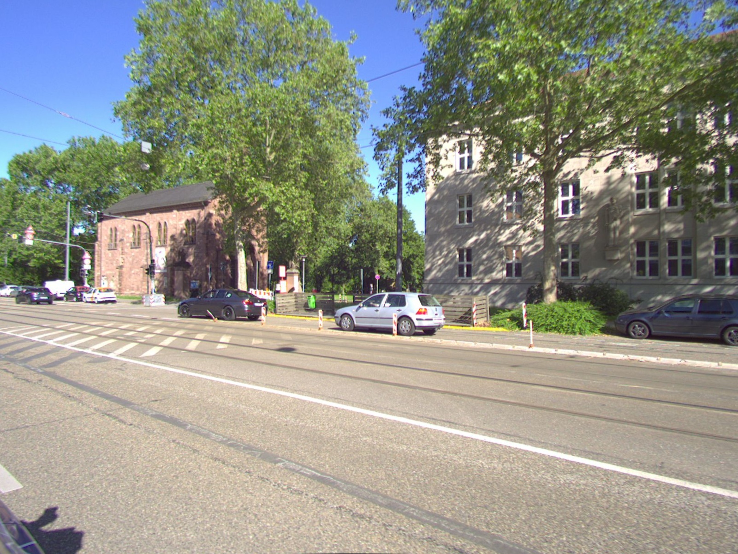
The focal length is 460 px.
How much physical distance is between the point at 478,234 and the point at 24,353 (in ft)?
81.7

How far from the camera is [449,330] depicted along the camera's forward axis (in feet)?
48.9

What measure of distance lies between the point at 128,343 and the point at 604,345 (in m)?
14.8

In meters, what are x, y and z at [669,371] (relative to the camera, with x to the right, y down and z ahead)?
(5.79, 1.77, 9.06)

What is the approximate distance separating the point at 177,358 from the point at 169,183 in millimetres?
59262

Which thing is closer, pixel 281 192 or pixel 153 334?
pixel 153 334

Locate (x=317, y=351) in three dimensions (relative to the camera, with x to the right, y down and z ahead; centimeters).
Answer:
(-135, 187, 1189)

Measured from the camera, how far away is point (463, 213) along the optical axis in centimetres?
3076

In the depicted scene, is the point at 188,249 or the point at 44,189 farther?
the point at 44,189

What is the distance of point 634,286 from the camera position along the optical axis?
2448 cm

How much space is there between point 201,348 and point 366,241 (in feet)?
195

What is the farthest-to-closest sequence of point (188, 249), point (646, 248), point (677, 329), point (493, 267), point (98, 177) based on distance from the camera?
point (98, 177)
point (188, 249)
point (493, 267)
point (646, 248)
point (677, 329)

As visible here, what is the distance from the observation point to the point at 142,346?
1248cm

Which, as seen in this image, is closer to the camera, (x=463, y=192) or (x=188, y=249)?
(x=463, y=192)

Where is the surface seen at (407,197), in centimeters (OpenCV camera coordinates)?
(188, -373, 2230)

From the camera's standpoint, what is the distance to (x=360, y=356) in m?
11.1

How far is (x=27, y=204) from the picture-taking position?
205ft

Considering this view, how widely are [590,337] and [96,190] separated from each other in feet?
203

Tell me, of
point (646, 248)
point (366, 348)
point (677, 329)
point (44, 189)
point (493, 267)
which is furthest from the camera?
point (44, 189)

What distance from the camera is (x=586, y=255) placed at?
2599 cm

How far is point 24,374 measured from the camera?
8.09 metres

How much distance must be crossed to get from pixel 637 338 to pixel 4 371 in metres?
17.2

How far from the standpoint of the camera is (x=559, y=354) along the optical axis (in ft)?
39.4
